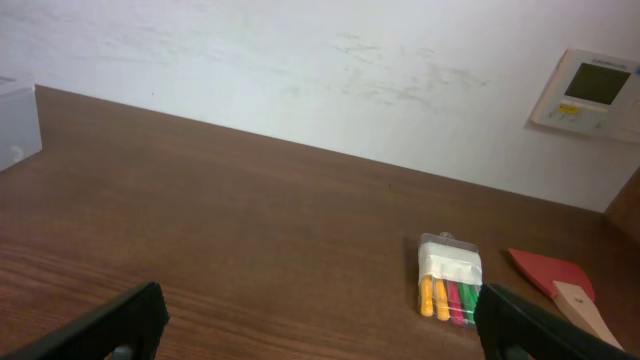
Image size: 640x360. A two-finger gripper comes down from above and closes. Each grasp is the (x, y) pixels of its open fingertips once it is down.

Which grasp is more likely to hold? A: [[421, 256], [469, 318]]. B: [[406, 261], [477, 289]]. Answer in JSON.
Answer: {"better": "B", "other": "finger_hits_object"}

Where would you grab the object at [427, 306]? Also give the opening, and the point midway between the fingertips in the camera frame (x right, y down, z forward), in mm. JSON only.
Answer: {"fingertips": [[405, 268], [480, 294]], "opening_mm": 83, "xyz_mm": [138, 113, 356]}

